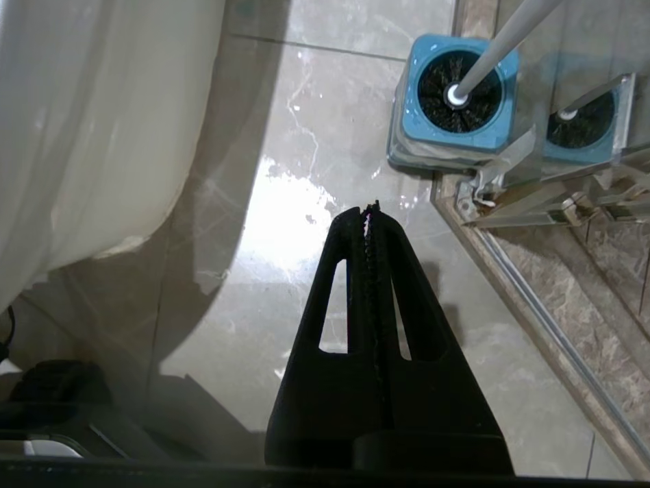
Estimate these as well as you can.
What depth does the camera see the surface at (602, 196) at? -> 249 millimeters
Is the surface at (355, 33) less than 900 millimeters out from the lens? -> yes
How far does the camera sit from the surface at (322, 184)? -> 570 millimeters
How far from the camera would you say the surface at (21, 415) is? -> 375 millimeters
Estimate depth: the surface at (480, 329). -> 559 millimeters
